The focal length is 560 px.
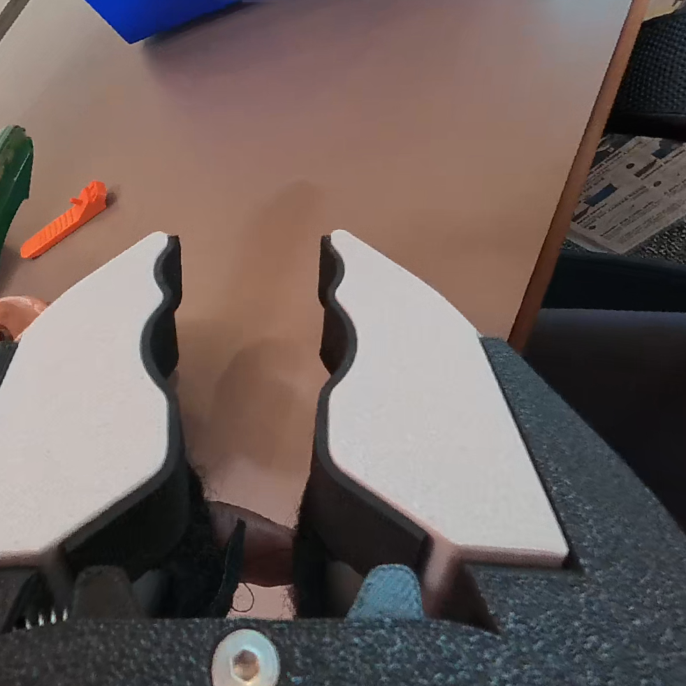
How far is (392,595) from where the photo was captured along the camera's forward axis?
0.063m

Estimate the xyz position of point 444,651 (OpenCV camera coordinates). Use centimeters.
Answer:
(0.8, 2.7, 5.6)

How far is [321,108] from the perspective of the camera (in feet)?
0.964

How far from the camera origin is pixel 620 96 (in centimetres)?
30.8

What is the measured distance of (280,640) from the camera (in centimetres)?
5.5

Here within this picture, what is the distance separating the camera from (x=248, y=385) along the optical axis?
24.5 centimetres

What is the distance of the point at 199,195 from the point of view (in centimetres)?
30.2

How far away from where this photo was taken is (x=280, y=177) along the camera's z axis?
285 mm

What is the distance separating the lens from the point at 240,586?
21.2 centimetres

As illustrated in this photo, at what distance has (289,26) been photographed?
332mm
